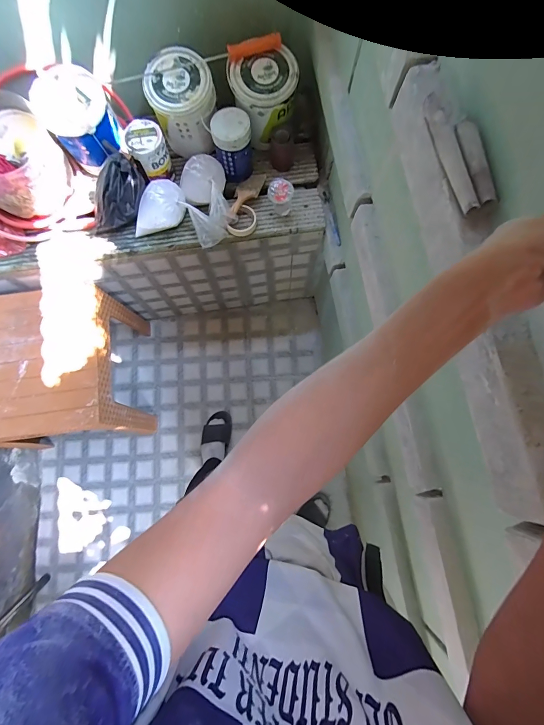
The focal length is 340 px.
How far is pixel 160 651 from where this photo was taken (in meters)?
0.183

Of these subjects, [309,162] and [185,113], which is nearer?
[185,113]

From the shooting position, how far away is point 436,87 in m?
0.443

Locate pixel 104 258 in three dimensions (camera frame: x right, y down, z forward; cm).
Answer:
(-50.5, -31.6, 102.2)

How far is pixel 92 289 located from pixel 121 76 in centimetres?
60.6

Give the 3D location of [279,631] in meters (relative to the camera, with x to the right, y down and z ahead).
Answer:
(0.007, 0.258, 0.323)

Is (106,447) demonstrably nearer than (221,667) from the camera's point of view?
No

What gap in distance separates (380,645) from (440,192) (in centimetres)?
51.3

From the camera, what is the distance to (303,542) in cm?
43.5

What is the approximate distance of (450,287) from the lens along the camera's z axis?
0.797 feet

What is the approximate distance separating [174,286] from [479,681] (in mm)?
1248

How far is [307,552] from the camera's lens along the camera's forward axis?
1.386ft

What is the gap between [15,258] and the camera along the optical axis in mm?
1016

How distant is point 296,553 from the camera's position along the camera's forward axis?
0.415 metres

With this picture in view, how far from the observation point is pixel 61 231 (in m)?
1.020

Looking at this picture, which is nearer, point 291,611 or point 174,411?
point 291,611

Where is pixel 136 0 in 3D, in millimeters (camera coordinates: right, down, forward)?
(-328, -876, 818)

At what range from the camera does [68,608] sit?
18.3 centimetres

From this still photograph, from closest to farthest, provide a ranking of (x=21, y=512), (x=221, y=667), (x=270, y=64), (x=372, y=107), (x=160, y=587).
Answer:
(x=160, y=587), (x=221, y=667), (x=372, y=107), (x=270, y=64), (x=21, y=512)

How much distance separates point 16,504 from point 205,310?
3.431 feet

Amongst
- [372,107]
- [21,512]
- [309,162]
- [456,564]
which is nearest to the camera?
[456,564]

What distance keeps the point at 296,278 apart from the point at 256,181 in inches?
16.38

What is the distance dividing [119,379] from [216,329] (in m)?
0.474
